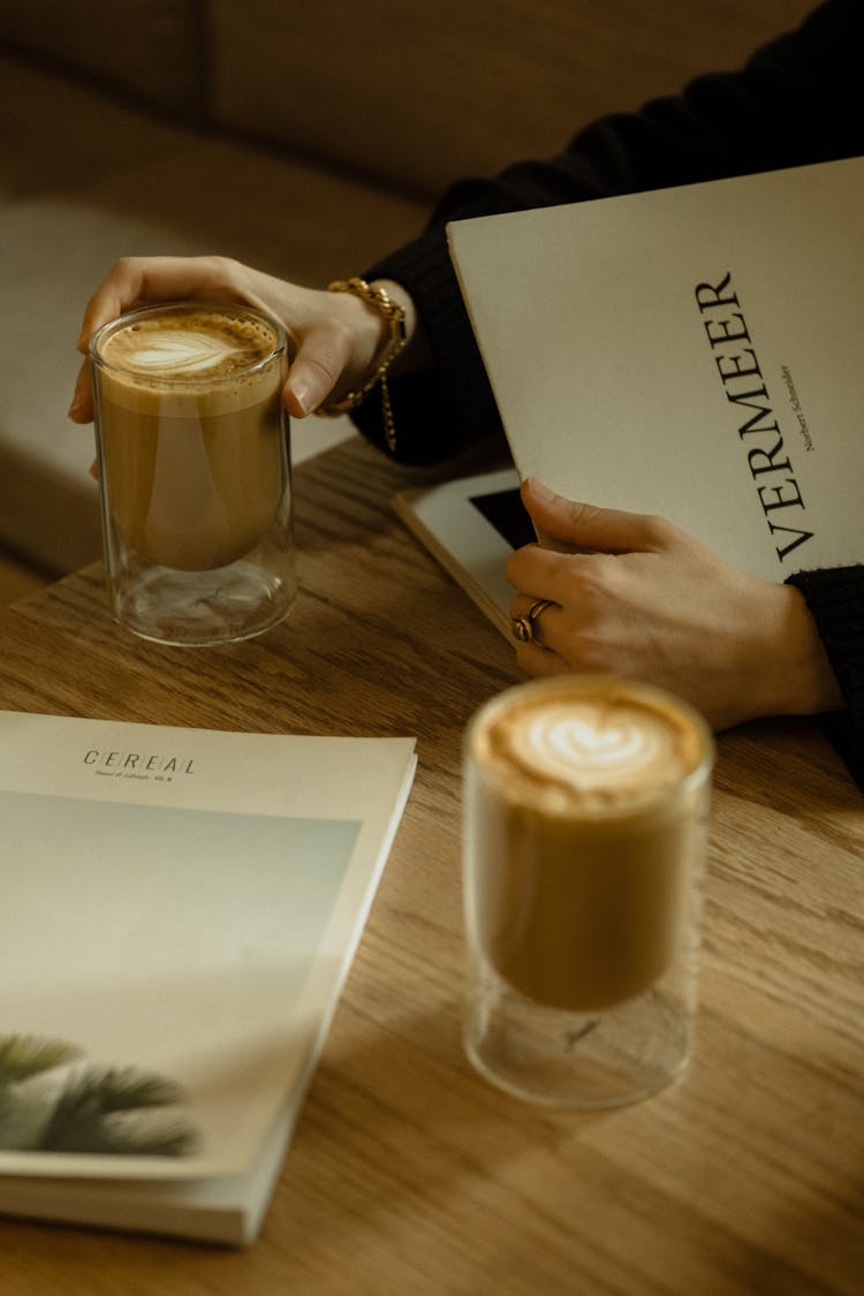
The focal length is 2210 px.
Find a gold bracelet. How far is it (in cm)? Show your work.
Location: (388, 354)
Edge pixels: (371, 283), (387, 448)
Size in the image = √((387 − 371)² + (448 − 283)²) = 166 px
Actual size ≈ 6.9 cm
Depth = focal length × actual size / size in the image = 2210 × 6.9 / 166 = 91.9 cm
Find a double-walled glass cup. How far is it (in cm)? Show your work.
Location: (584, 887)
Edge pixels: (576, 1105), (589, 676)
Size in the image = √((589 − 576)² + (1105 − 676)²) = 429 px
Actual size ≈ 11.9 cm
Depth = focal length × actual size / size in the image = 2210 × 11.9 / 429 = 61.3 cm
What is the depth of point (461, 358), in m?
0.947
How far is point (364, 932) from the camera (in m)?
0.692
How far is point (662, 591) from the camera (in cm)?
76.7
